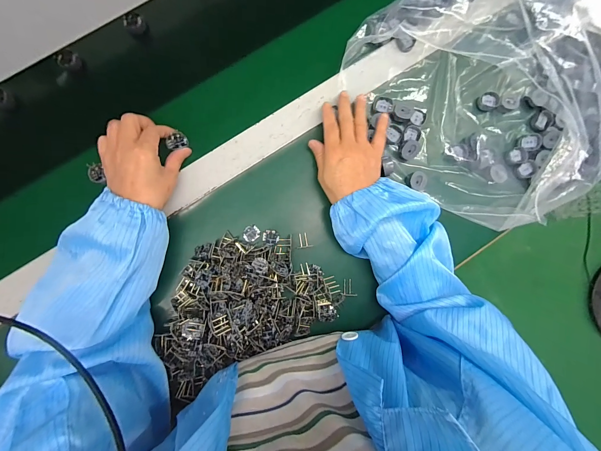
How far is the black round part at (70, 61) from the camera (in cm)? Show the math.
Edges: (55, 60), (82, 60)
Physical size ≈ 3.8 cm
Apparent size = 82 - 55 = 27 px
Focal length ≈ 290 px
Distance from the camera = focal length × physical size / apparent size = 290 × 3.8 / 27 = 40.8 cm
